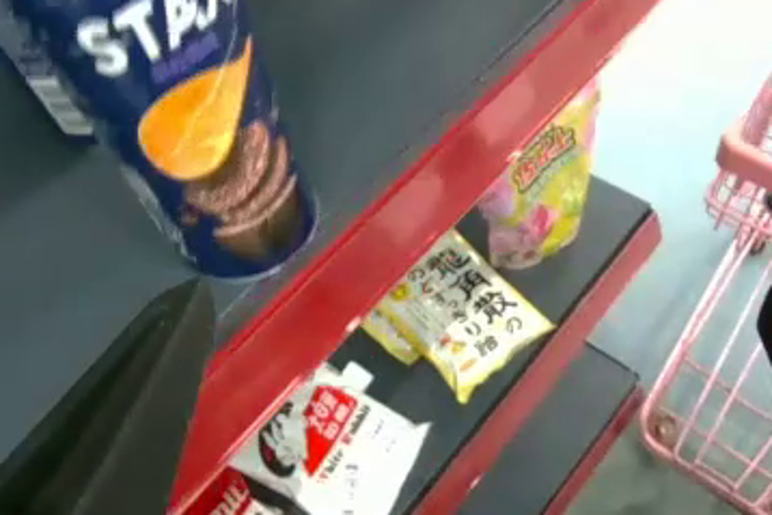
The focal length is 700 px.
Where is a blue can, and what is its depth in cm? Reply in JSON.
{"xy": [126, 1], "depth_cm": 19.6}
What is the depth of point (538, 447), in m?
1.07
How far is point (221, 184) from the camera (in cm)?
25.8
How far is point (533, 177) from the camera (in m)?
0.70
